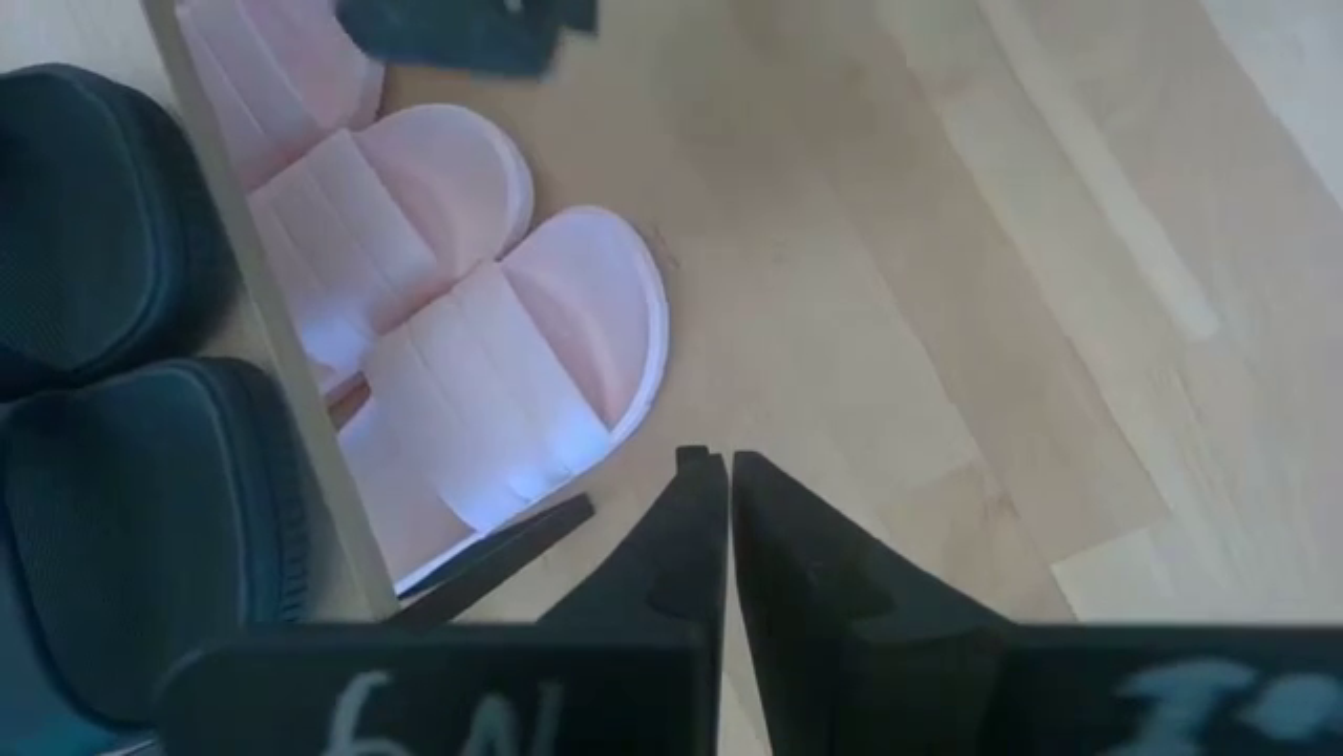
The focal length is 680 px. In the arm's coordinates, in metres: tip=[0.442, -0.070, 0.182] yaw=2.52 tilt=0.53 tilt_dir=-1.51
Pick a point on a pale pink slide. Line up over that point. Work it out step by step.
Pale pink slide: at (399, 206)
Where the gripper would land: (847, 437)
Gap right in the image ≈ -0.198 m
Gap up in the image ≈ 0.105 m
Image right, in the arm's axes = (cos(yaw), sin(yaw)) = (cos(2.52), sin(2.52)) = (-0.813, 0.582)
Image up, in the arm's axes = (-sin(yaw), cos(yaw)) = (-0.582, -0.813)
Move = gap right × image right + gap up × image up = -0.198 × (-0.813, 0.582) + 0.105 × (-0.582, -0.813) = (0.100, -0.201) m
Target = tip + move = (0.442, -0.070) + (0.100, -0.201) = (0.542, -0.271) m
Length of the move = √(0.100² + (-0.201)²) = 0.225 m
Lined up to begin with (within 0.02 m)? 0.225 ≥ 0.02, so no
